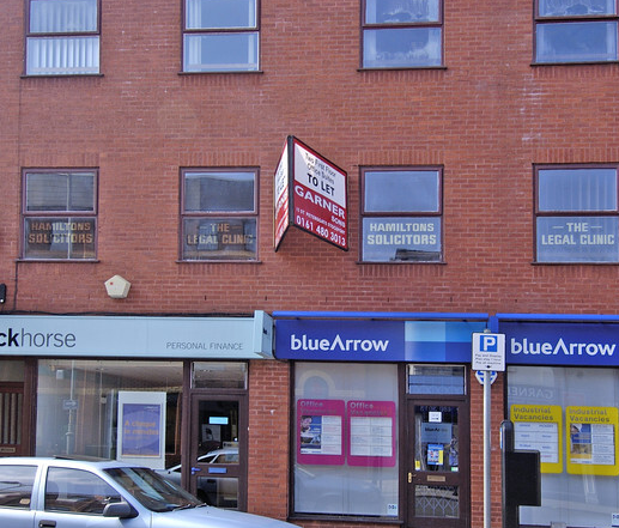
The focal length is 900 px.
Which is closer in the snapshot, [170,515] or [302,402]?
[170,515]

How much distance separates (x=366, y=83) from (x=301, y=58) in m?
1.09

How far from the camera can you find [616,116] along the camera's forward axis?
42.7 ft

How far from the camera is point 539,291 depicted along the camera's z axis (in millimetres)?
12887

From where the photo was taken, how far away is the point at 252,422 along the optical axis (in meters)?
13.3

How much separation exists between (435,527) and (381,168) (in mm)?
5267

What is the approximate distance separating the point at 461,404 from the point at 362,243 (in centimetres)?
275

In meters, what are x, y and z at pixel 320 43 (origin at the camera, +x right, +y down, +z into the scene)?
(0.16, -3.35, 13.70)

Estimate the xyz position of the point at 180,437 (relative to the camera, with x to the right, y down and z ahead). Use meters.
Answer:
(-1.94, 2.61, 13.64)

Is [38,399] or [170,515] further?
[38,399]

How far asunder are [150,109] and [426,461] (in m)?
6.75

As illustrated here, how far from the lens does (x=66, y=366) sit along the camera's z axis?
553 inches

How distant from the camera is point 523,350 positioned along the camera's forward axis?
12.7 meters

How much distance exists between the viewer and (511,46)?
13325 mm

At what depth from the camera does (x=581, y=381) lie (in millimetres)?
12814

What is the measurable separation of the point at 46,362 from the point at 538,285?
754cm

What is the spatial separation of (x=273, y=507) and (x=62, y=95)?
23.3ft

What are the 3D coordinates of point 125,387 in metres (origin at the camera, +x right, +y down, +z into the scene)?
(-2.82, 1.89, 13.91)

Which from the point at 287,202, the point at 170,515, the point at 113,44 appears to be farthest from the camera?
the point at 113,44

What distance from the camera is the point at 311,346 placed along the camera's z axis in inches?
516

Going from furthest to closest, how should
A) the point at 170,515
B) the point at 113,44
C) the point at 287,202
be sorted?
the point at 113,44 → the point at 287,202 → the point at 170,515

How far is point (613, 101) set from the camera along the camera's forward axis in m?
13.1
